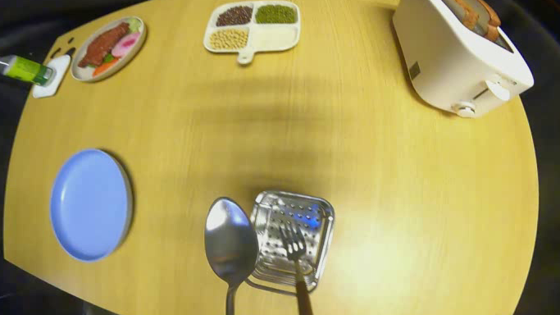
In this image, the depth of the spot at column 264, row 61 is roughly 0.389m.
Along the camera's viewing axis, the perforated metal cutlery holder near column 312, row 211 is 0.303m out.
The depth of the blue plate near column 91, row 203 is 0.370m.
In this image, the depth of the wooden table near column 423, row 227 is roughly 0.291m.
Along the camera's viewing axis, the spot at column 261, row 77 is 0.382m out.
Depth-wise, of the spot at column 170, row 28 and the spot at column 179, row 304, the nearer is the spot at column 179, row 304.
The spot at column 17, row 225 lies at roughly 0.414m from the camera.
